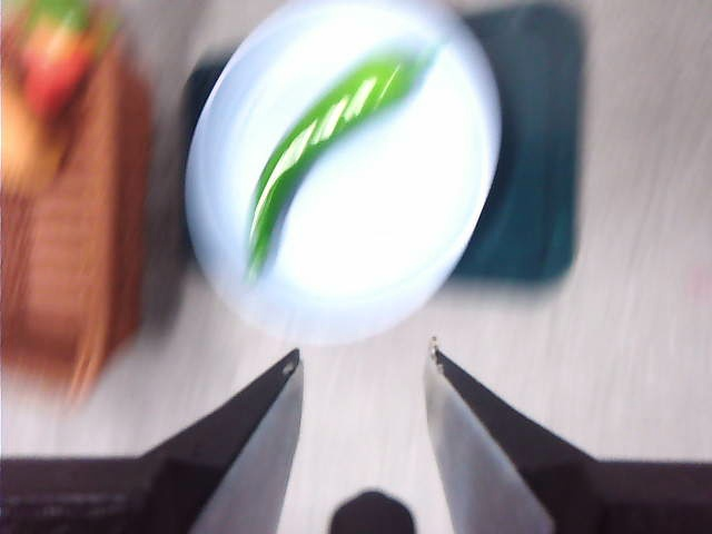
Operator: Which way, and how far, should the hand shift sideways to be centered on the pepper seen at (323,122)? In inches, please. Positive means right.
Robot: -1.0
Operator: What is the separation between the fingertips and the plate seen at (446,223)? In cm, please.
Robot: 16.3
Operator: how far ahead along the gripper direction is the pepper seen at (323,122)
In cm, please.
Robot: 19.3
